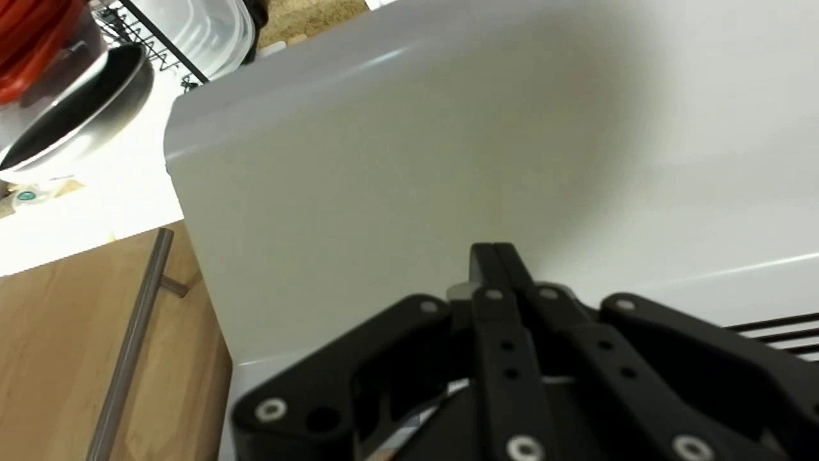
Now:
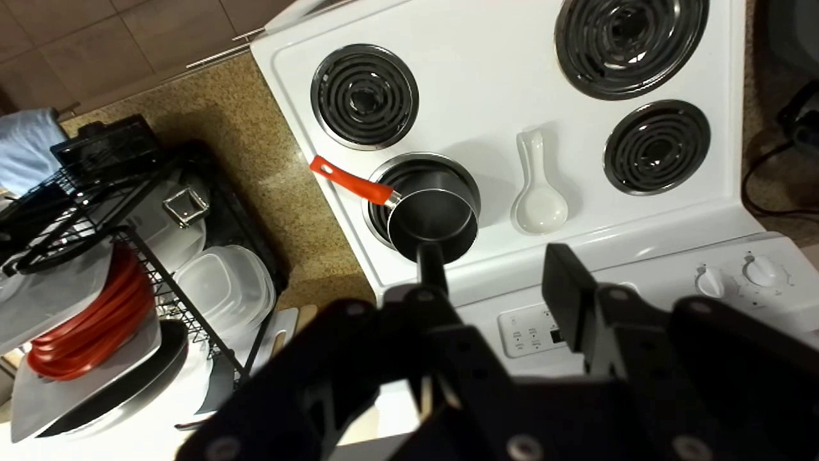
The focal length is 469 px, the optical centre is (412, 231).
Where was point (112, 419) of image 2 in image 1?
[82, 148]
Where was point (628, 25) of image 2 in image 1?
out of view
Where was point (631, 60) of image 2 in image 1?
out of view
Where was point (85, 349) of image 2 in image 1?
[12, 65]
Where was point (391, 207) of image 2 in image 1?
out of view
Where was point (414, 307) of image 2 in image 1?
on the gripper
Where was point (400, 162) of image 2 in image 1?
out of view
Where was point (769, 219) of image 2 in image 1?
out of view
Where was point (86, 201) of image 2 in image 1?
out of view
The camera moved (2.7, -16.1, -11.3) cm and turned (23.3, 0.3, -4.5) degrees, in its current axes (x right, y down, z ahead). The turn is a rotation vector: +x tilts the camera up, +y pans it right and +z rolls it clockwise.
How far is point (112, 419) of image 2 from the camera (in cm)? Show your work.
Match in image 1: (82, 148)
Lens distortion: small
Corrected for the turn = (82, 148) rotated by (-23.3, -0.3, 4.5) degrees = (78, 315)
Shift in y = 315 − 419 = -104 px
Pixels from centre = 315 − 231 = 84 px
Depth = (focal length × move down − pixels from centre × move ahead) ÷ shift = (469 × (-16.1) − 84 × (-11.3)) ÷ (-104) = (-7550.9 − (-949.2)) ÷ (-104) = -6601.7 ÷ (-104) = 63.5 cm
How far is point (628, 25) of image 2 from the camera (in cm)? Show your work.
Match in image 1: out of view, so can't triangulate
Estimated depth ≈ 73.8 cm
